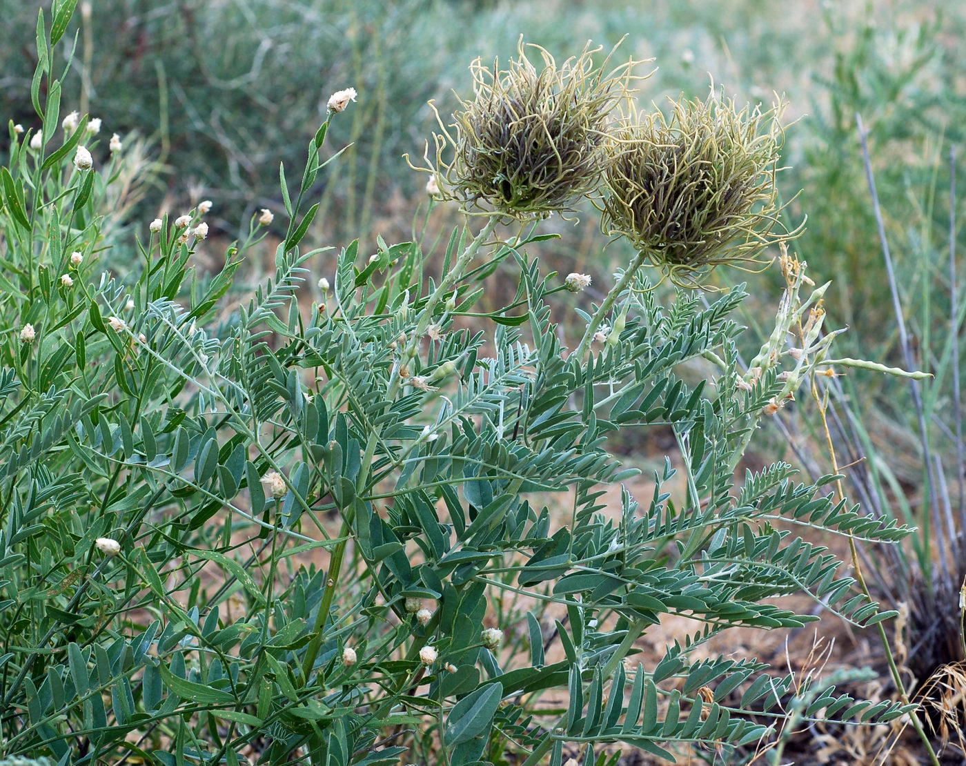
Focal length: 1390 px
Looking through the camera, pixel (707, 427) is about 43.1 cm away.
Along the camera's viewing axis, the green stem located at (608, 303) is 42.9 cm out.
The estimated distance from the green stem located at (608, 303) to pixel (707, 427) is 4.9 cm.
